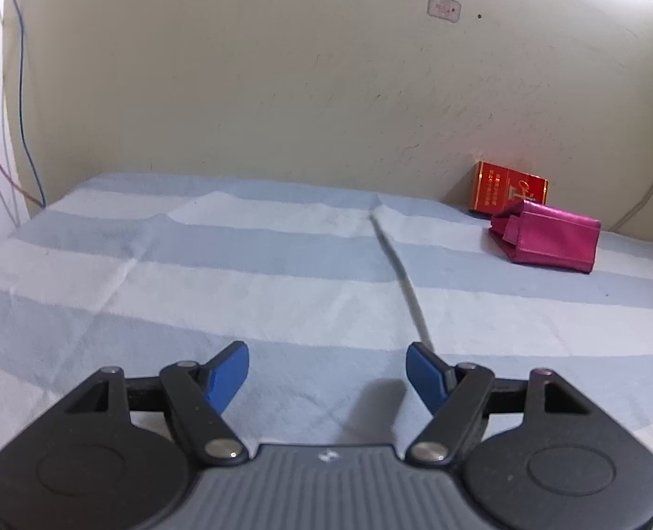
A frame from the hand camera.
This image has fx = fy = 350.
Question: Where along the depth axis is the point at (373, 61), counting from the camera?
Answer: 30 cm

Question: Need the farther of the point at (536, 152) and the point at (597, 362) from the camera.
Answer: the point at (536, 152)

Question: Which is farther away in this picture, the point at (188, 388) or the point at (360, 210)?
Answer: the point at (360, 210)

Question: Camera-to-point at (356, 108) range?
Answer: 33 cm

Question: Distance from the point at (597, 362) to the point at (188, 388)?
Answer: 24 cm

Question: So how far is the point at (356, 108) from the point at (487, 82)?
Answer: 14 cm

